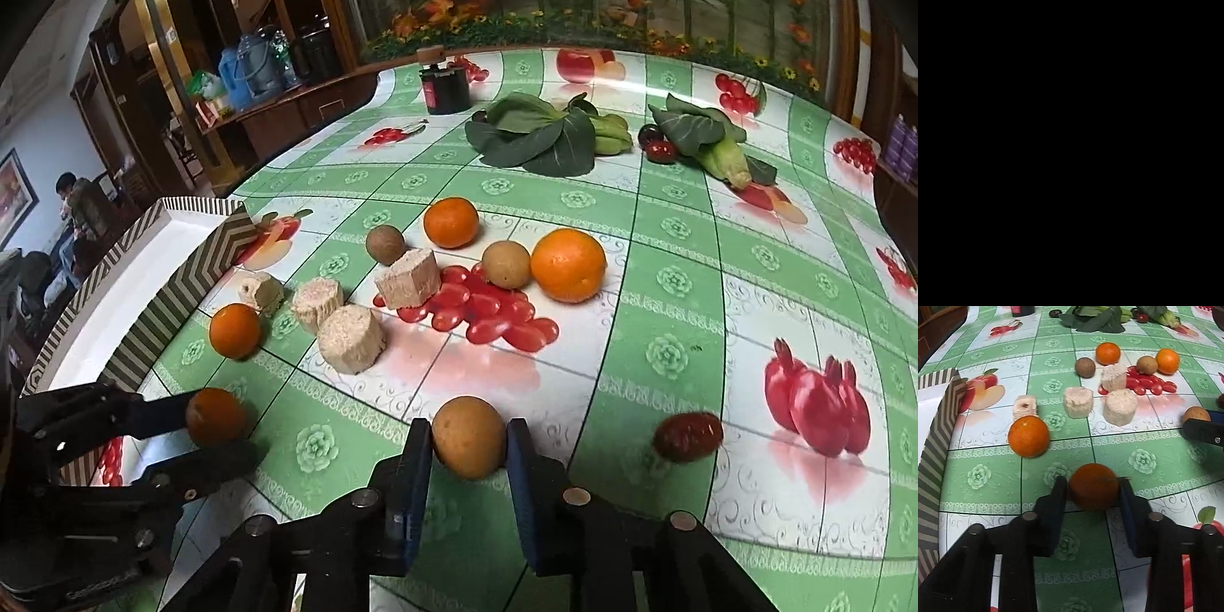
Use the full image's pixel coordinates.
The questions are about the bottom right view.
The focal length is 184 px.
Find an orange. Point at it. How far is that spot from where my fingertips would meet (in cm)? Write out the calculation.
Where the fingertips would meet: pixel (1091, 486), depth ≈ 13.1 cm
Orange: pixel (1094, 490), depth ≈ 10.7 cm
Forward = object depth − fingertip depth = 10.7 − 13.1 = -2.4 cm
Right of the fingertips ≈ 0.2 cm
Down from the fingertips ≈ -0.4 cm
Distance = √(forward² + right² + down²) = √((-2.4)² + 0.2² + (-0.4)²) = 2.4 cm
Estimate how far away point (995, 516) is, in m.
0.11
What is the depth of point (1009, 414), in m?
0.16
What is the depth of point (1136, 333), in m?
0.28
